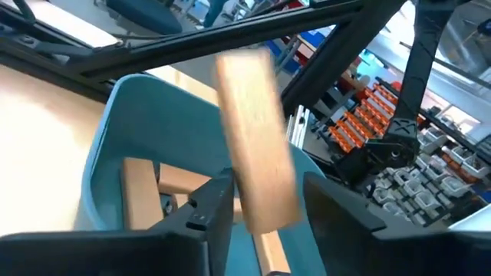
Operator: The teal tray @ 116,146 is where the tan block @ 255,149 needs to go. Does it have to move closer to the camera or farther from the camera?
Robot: Farther
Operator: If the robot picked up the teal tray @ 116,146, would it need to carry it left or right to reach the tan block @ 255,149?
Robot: Right
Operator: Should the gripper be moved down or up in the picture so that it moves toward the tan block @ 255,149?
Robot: Up
